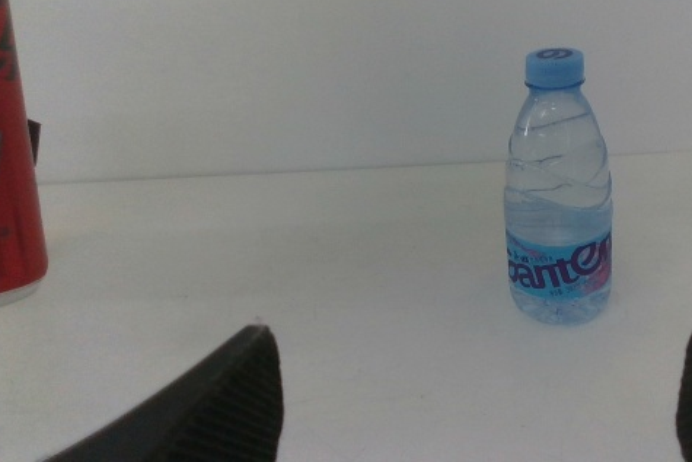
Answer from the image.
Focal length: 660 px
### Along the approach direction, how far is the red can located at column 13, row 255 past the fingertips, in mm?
Something like 145 mm.

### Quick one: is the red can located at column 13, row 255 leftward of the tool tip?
yes

